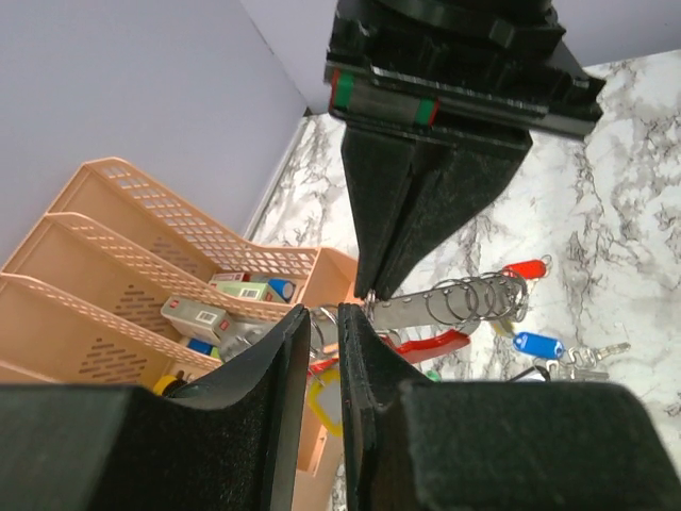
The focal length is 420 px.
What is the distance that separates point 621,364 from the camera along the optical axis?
1.260ft

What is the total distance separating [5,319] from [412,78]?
53.2 cm

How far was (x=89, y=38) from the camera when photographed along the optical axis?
530 mm

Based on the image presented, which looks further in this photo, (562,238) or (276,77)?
(276,77)

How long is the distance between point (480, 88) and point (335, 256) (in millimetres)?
412

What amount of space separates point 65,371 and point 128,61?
420 mm

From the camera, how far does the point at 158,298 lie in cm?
61.0

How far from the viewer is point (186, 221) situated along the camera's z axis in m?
0.573

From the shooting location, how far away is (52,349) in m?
0.493

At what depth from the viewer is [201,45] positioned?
0.675 metres

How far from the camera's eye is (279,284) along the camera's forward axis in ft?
1.954

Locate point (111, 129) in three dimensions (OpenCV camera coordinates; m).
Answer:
(-0.315, -0.178, 0.558)

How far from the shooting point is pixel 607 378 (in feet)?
1.256

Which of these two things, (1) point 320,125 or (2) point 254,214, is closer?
(2) point 254,214

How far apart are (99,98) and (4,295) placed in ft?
0.893

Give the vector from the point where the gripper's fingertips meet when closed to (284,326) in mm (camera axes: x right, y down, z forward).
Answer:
(-10, 0, -32)

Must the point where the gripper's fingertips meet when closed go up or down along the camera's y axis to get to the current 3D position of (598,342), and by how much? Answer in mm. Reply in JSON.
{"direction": "down", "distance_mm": 61}

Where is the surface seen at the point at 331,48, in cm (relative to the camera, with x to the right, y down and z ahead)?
(-0.3, -5.7, 11.1)

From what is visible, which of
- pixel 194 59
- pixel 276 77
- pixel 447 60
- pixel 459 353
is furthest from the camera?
pixel 276 77

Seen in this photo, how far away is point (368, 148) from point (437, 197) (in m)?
0.028

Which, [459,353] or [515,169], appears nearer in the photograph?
[515,169]

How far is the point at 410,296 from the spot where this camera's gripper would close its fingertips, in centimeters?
5.2

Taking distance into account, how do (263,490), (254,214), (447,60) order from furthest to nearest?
(254,214) → (447,60) → (263,490)

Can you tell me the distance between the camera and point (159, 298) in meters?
0.611

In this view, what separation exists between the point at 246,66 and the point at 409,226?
0.730m

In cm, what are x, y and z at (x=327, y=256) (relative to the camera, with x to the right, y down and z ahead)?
(-2.2, -0.6, 52.3)

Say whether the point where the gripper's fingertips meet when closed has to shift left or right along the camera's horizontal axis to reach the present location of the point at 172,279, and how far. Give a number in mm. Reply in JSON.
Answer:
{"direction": "left", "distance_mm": 219}
